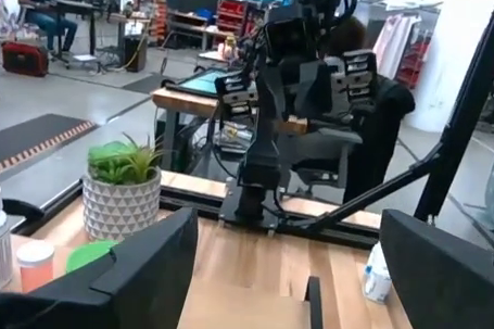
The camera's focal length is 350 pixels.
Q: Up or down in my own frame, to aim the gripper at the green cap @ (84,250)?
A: down
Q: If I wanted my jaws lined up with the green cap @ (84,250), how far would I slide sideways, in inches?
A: 5 left
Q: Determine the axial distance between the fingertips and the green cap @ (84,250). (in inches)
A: 4
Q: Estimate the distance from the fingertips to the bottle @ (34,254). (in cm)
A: 26
